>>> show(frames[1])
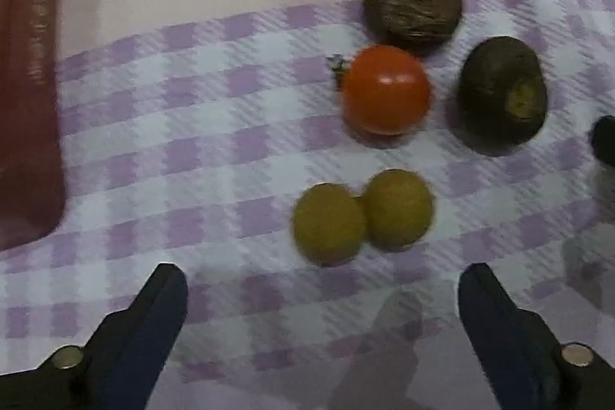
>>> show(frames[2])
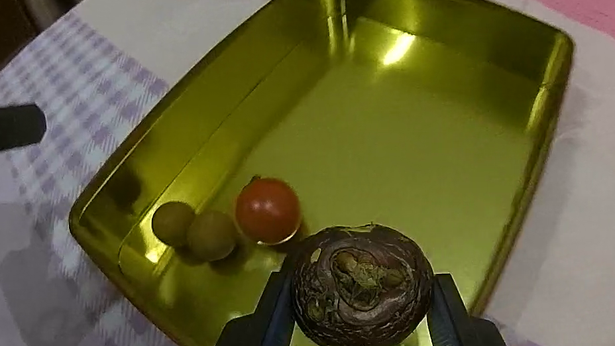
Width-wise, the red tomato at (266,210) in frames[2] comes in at 31 millimetres.
